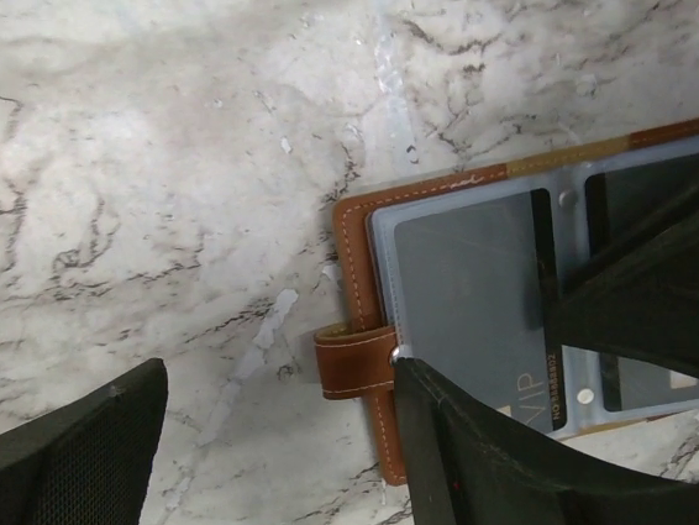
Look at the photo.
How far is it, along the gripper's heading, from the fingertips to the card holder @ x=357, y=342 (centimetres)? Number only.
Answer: 2.0
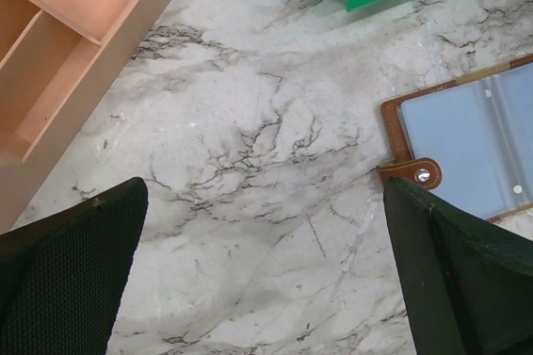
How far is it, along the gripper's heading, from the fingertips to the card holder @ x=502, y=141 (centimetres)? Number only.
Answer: 9.7
